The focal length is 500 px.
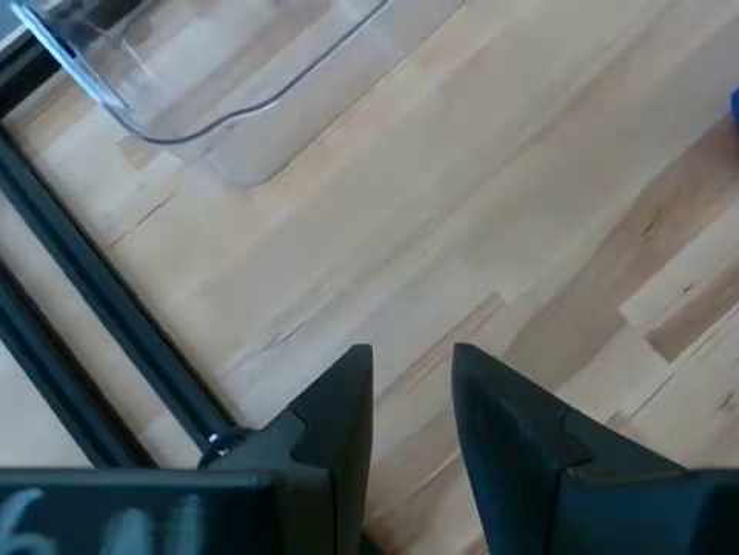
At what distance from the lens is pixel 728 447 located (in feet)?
0.943

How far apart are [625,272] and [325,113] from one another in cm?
21.5

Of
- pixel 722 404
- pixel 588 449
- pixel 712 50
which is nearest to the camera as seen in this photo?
pixel 588 449

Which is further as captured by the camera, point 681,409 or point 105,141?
point 105,141

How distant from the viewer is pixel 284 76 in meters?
0.334

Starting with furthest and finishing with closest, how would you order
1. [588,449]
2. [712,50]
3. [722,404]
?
[712,50]
[722,404]
[588,449]

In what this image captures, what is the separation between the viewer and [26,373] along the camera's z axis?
303 mm

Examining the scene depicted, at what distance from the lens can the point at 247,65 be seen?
0.336 m

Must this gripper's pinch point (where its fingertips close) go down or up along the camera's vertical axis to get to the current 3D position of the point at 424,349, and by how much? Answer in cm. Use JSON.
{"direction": "down", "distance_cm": 2.4}

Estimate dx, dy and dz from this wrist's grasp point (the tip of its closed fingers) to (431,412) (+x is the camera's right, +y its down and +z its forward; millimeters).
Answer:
(27, 62, 192)

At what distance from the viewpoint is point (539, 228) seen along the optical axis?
1.019 ft

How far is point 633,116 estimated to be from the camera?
315 millimetres

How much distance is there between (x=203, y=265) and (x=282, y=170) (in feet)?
0.263

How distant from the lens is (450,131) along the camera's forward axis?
322 mm

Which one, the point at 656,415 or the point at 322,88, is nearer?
the point at 656,415

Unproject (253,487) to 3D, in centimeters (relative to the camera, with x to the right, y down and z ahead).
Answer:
(-0.8, 1.5, 3.5)

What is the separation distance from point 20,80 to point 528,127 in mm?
338

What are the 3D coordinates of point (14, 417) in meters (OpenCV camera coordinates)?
(-0.225, 0.088, 0.314)

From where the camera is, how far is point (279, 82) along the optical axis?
1.094ft

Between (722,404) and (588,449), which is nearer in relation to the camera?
(588,449)

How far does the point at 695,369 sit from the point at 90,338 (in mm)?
375

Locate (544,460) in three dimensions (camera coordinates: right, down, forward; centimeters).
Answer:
(2.2, 2.3, 6.3)

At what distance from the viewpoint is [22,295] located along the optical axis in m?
0.321

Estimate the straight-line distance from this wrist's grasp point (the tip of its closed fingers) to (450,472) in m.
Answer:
0.214

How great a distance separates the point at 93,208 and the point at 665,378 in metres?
0.378

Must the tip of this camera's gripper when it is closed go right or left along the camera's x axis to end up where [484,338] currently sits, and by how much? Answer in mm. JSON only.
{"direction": "right", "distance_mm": 59}

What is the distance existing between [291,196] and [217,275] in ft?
0.227
